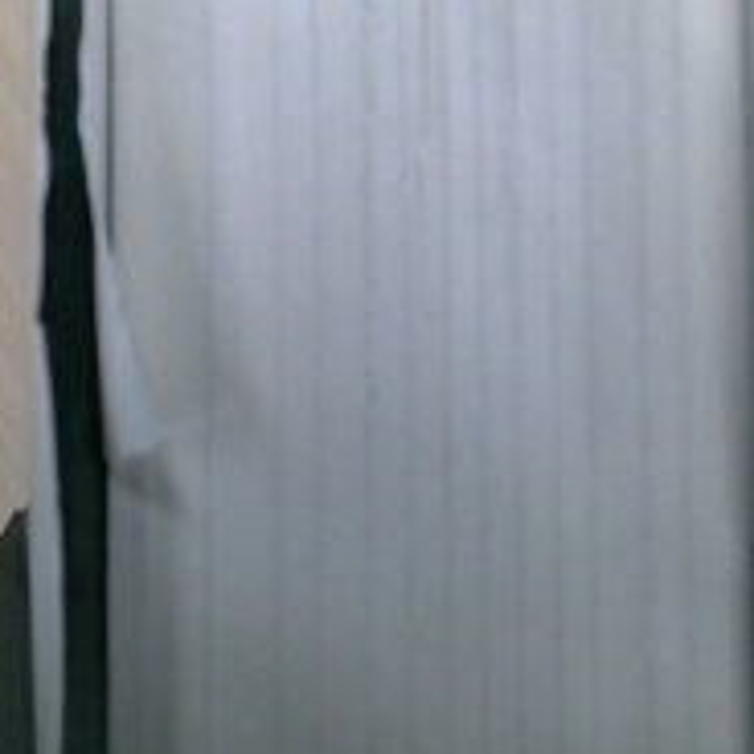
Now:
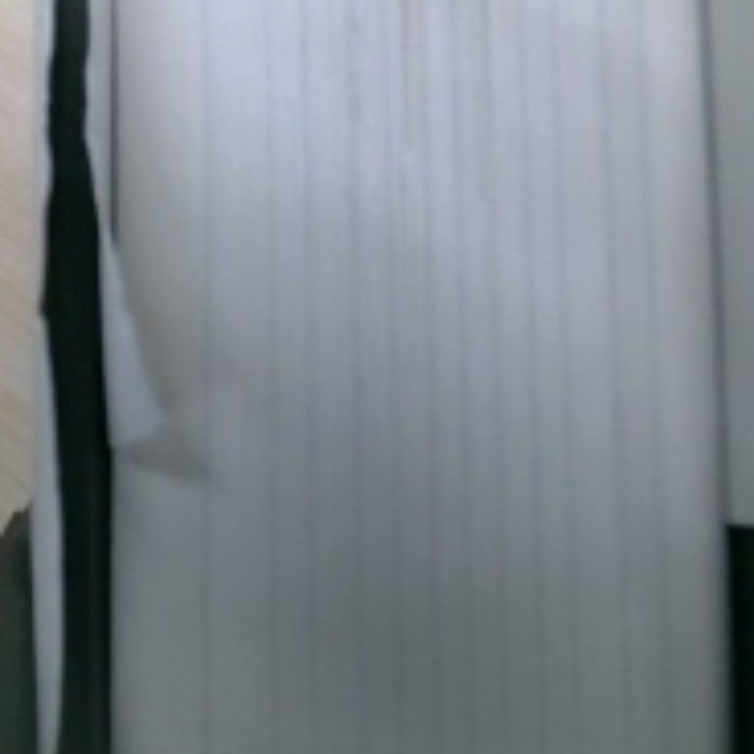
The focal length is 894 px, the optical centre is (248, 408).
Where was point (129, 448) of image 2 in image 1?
moved
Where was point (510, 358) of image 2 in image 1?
moved
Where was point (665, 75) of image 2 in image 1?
moved
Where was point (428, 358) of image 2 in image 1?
moved
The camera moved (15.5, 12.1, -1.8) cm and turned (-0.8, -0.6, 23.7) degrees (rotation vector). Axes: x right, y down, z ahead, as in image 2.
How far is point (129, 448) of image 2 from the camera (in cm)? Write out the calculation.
In image 1: it moved, so can't triangulate
Estimated depth ≈ 6.2 cm
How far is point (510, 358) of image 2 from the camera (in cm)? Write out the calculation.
In image 1: it moved, so can't triangulate
Estimated depth ≈ 6.1 cm
